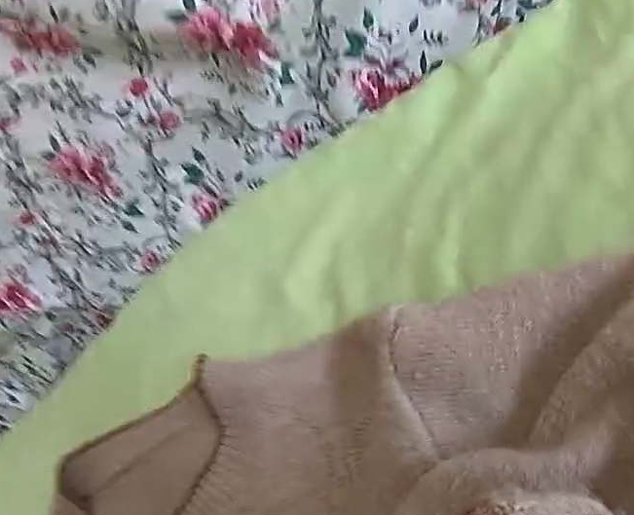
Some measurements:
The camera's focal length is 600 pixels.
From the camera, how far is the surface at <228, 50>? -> I'd say 34.7 cm.
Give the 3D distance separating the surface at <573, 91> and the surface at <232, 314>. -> roughly 21.7 cm
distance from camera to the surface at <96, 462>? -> Looks like 34.4 cm.
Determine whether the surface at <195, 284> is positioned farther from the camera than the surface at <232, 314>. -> Yes.
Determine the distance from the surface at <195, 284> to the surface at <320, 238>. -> approx 11.5 cm
